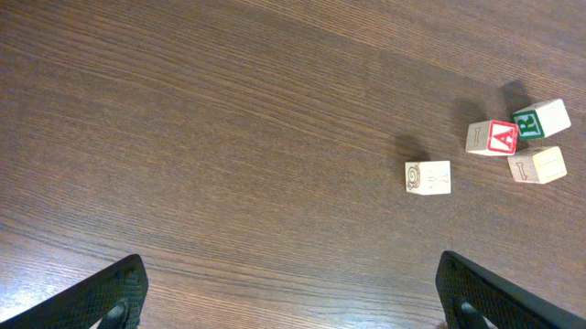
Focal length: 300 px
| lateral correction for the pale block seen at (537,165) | right |
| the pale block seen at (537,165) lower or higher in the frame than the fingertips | higher |
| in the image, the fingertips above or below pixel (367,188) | below |
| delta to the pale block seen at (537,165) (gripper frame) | right 23.8 cm / down 5.5 cm / forward 18.7 cm |
